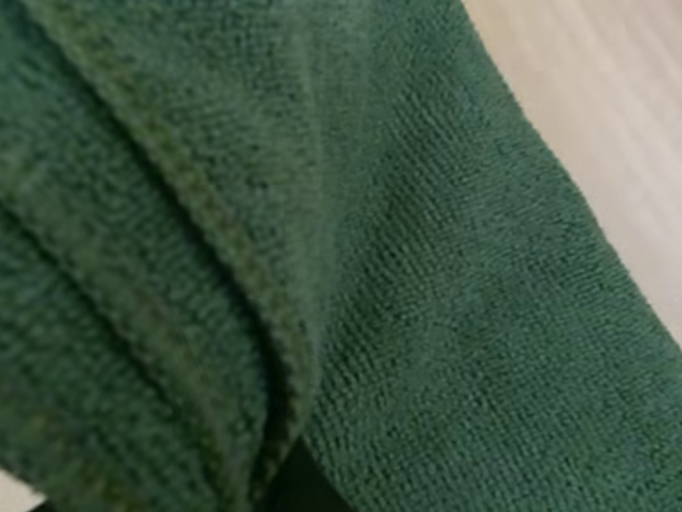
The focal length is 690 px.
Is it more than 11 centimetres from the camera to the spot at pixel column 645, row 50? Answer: Yep
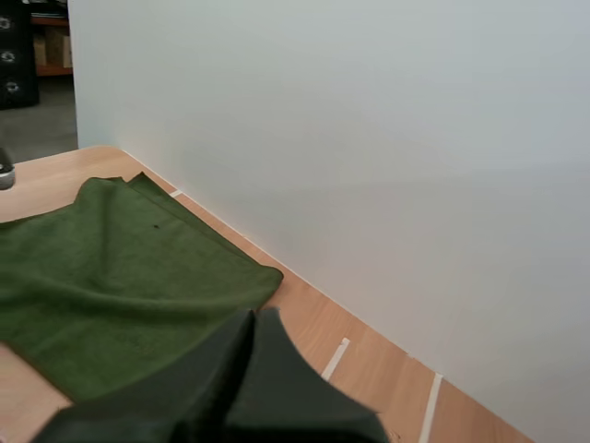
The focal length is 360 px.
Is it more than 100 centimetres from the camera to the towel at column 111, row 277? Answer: Nope
